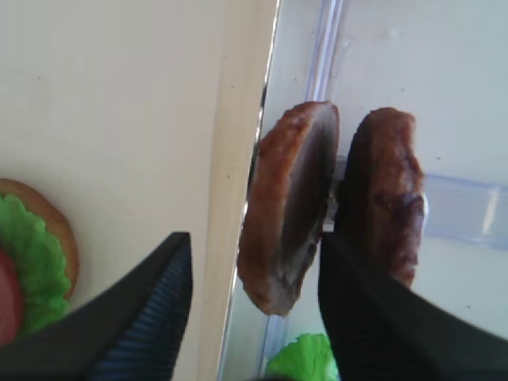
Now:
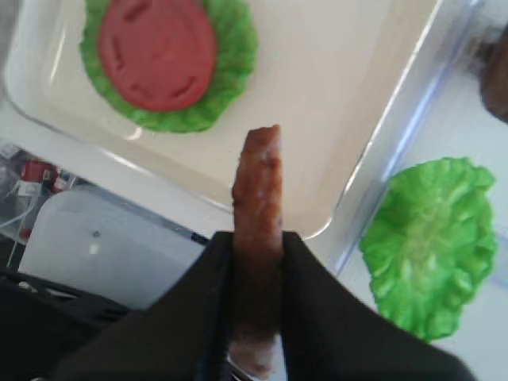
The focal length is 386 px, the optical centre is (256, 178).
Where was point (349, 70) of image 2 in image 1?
hidden
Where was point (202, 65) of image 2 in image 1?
[5, 299]
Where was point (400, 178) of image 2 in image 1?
[282, 357]
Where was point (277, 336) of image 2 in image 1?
moved
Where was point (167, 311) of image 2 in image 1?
on the gripper
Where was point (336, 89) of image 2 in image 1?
hidden
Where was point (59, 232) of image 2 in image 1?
out of view
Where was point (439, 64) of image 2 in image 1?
hidden
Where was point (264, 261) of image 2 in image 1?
moved
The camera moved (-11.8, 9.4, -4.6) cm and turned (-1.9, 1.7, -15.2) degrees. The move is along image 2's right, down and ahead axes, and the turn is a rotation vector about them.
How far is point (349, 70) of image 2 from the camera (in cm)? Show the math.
In image 1: hidden, so can't triangulate
Depth by eye ≈ 27.0 cm
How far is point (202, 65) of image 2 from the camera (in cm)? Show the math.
In image 1: (5, 299)
Lens distortion: small
Without the rotation = (5, 299) rotated by (1.9, -1.7, 15.2) degrees = (-31, 215)
Parallax in x = -31 - 202 = -233 px
Pixels from centre = -31 - 256 = -287 px
Depth = (focal length * move right - pixels from centre * move ahead) / parallax = (386 * (-11.8) - (-287) * (-4.6)) / (-233) = (-4554.8 - 1320.2) / (-233) = -5875 / (-233) = 25.2 cm
